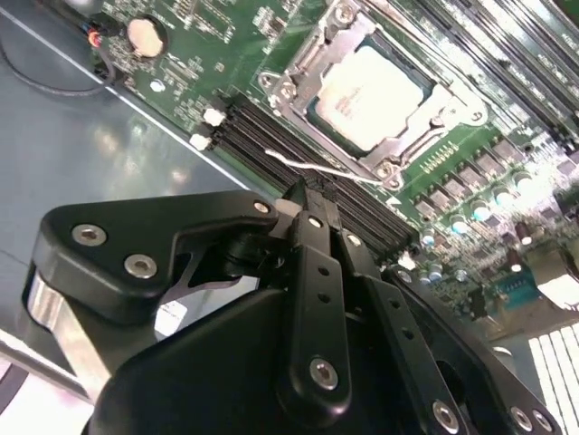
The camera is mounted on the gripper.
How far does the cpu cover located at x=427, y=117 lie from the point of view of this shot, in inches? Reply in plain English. Approximately 7.0 in.
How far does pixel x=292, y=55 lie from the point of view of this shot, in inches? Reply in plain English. Approximately 7.2 in.
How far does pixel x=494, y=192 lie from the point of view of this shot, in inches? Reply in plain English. Approximately 7.7 in.
